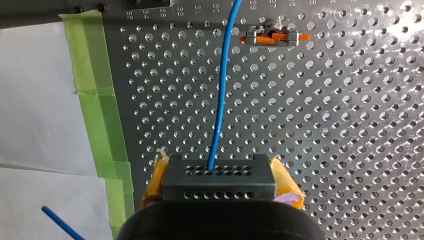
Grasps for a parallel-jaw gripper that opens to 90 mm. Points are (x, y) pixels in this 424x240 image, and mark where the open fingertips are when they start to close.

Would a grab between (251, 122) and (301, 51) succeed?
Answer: No

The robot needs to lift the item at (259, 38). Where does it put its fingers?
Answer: [[266, 60], [269, 11]]

